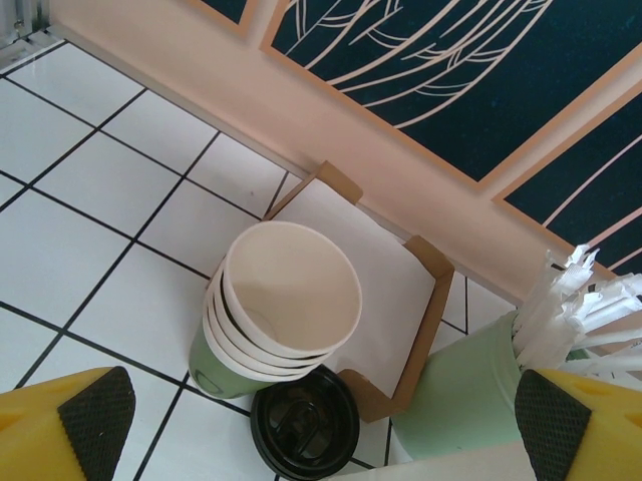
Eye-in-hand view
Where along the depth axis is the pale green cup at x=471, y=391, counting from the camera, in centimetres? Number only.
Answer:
31.6
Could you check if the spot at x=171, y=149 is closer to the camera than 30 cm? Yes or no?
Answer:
no
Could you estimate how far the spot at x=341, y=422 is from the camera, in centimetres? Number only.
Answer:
33.7
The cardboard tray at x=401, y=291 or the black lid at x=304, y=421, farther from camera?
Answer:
cardboard tray
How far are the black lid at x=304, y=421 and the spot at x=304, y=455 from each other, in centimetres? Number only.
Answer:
2.6
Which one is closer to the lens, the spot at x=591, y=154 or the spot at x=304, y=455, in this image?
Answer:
spot at x=304, y=455
